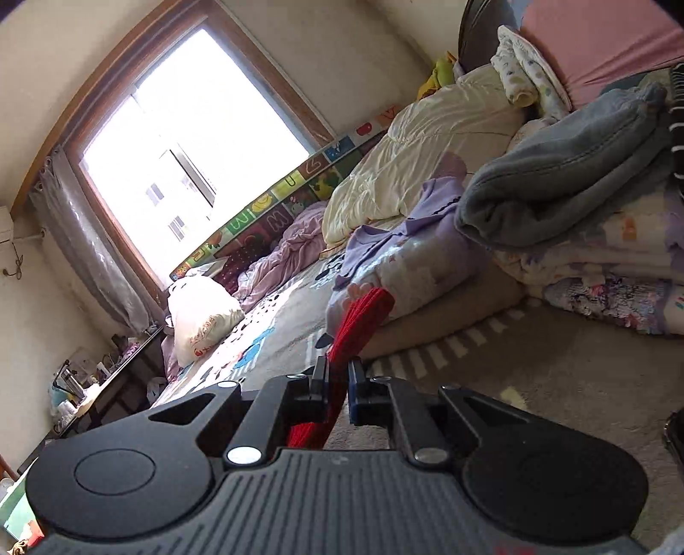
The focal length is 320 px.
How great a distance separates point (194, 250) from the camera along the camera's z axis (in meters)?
1.78

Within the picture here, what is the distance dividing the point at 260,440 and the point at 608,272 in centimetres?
26.4

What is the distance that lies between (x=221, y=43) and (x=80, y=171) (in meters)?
1.35

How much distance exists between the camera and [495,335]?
28.4 centimetres

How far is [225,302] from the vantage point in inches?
50.08

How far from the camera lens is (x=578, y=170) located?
17.0 centimetres

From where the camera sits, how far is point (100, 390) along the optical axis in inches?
49.68

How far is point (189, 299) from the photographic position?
4.268 ft

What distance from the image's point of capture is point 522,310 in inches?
11.15

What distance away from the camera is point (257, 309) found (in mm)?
1253

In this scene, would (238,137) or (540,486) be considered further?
(238,137)

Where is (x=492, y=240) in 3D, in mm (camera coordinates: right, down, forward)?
(120, -37, 226)

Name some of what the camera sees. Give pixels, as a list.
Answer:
- window (184, 171)
- red sweater (361, 316)

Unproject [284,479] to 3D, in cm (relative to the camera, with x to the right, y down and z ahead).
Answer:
(-1.0, 3.5, 5.0)

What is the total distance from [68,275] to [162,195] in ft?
3.66

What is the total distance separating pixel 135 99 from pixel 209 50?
0.62m

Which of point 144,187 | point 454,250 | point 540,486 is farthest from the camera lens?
point 144,187
